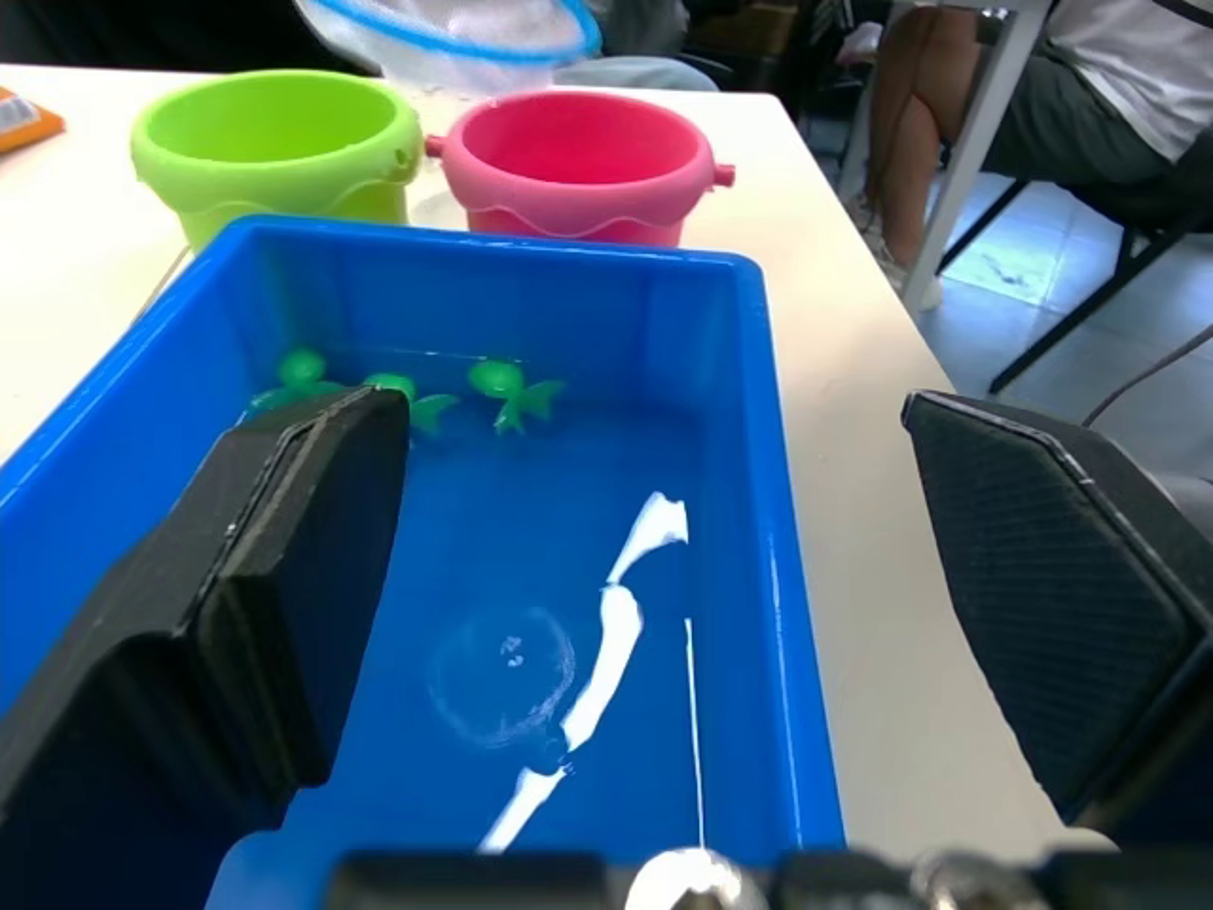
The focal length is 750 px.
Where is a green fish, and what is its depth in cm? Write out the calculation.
Position in the image: (499, 380)
Endpoints: (472, 386), (548, 414)
Size in the image = √((548 − 472)² + (414 − 386)²) = 81 px
Physical size ≈ 3.1 cm
Depth = focal length × physical size ÷ size in the image = 750 × 3.1 ÷ 81 = 28.7 cm
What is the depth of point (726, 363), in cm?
24.6
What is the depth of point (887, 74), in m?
1.34
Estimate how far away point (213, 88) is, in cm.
33.3
